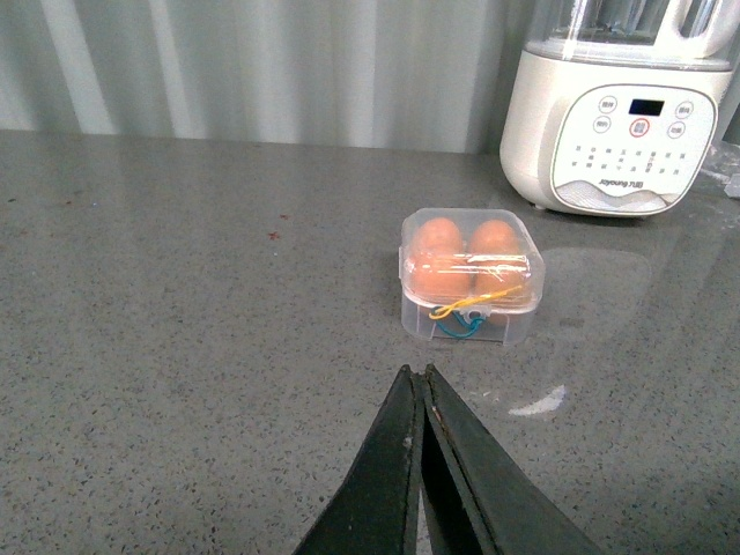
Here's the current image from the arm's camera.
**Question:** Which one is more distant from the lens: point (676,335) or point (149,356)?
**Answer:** Point (676,335)

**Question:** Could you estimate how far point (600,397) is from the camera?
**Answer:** Roughly 29.7cm

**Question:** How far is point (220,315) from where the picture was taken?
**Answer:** Roughly 35.1cm

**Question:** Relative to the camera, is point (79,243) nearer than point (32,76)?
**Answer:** Yes

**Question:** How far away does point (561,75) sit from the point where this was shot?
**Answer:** Roughly 46.9cm

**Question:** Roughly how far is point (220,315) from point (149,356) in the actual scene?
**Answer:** Roughly 6.0cm

